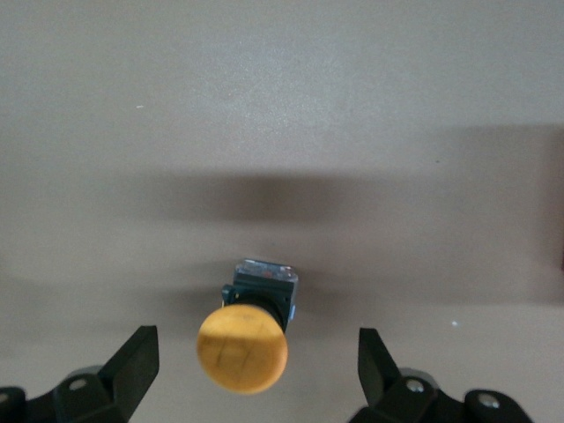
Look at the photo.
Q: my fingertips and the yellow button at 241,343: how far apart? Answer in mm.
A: approximately 31 millimeters
